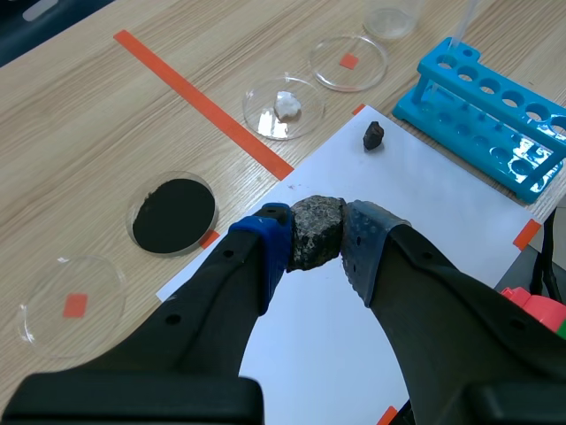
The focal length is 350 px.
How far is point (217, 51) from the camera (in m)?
0.431
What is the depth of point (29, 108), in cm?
40.4
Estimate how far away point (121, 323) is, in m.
0.296
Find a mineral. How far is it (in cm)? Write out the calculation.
Location: (316, 228)
Endpoints: (314, 267), (318, 195)
Apparent size = sqrt((318 - 314)**2 + (267 - 195)**2) = 72 px
Real size ~ 3.0 cm
Distance = focal length * real size / apparent size = 350 * 3.0 / 72 = 14.6 cm
